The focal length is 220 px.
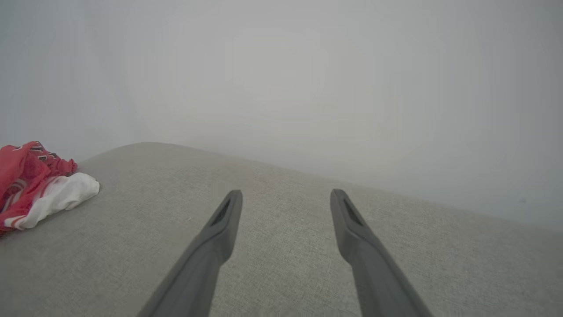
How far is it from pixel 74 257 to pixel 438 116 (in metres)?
0.580

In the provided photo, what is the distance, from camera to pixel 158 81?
0.644m

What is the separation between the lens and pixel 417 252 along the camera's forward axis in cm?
24.3

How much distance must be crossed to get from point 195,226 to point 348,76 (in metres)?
0.369

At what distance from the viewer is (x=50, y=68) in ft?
2.162

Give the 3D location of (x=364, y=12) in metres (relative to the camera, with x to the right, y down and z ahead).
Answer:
(0.142, -0.245, 0.361)

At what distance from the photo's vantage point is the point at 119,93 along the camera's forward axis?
2.495ft

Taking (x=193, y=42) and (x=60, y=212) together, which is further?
(x=193, y=42)

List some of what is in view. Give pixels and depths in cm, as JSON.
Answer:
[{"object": "garment", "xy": [40, 185], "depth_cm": 31.9}]

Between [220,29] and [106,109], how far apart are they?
64.2cm

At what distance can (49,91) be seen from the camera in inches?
26.58

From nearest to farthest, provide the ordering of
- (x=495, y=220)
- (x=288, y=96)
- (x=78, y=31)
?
(x=495, y=220) < (x=288, y=96) < (x=78, y=31)

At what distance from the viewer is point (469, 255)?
240 mm

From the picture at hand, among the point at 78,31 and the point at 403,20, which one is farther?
the point at 78,31

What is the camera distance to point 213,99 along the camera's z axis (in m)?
0.586

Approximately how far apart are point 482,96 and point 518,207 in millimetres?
232

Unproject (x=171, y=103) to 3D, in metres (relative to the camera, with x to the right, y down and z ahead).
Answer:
(-0.330, -0.167, 0.662)

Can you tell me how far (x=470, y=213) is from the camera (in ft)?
1.014
